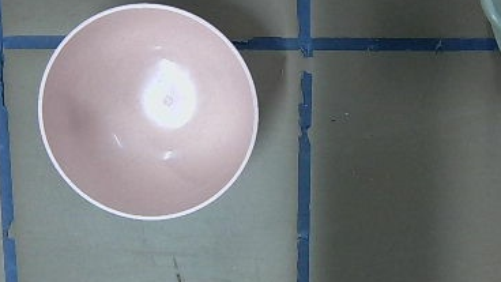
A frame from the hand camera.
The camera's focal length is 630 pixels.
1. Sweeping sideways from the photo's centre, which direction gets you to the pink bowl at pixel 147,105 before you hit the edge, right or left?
Left.
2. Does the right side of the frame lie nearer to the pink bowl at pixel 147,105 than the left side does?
No.
